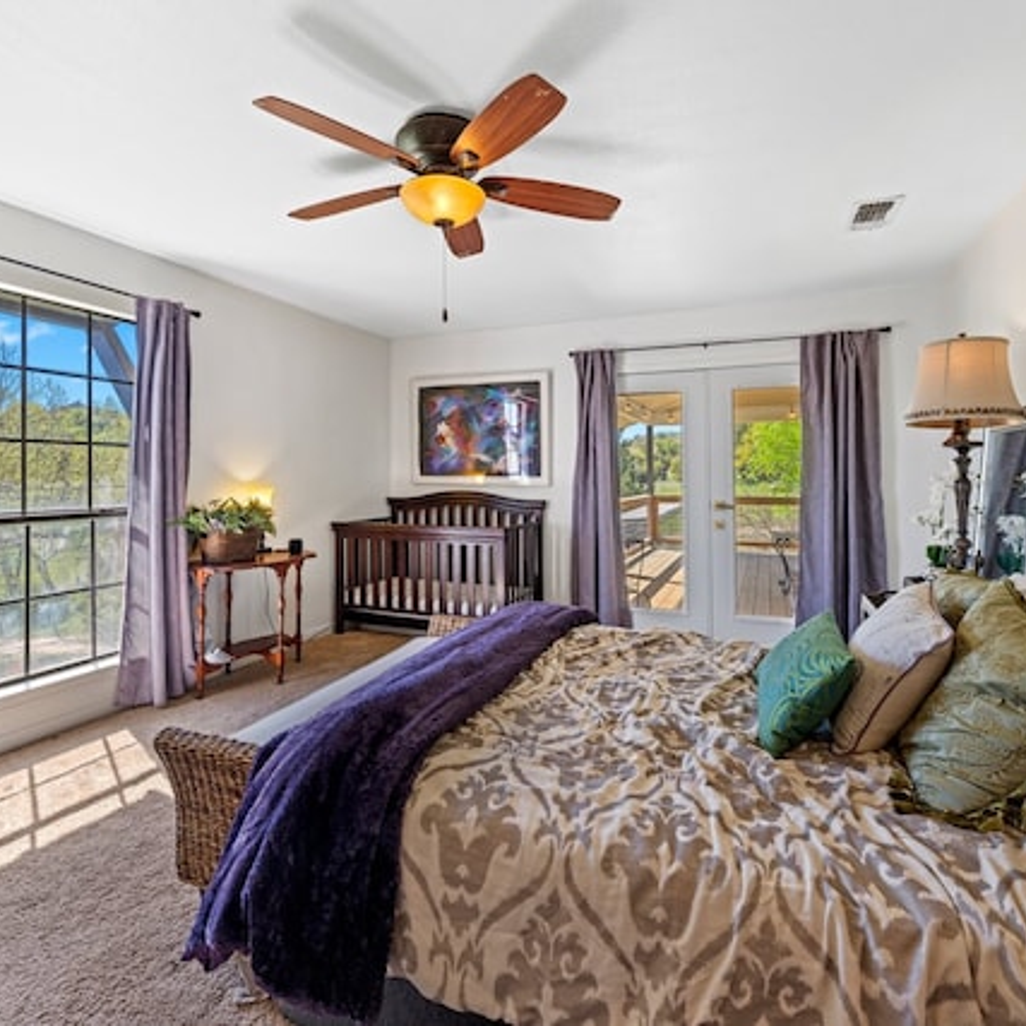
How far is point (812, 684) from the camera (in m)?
1.399
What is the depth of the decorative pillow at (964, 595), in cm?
162.6
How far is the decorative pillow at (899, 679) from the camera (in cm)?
137.2
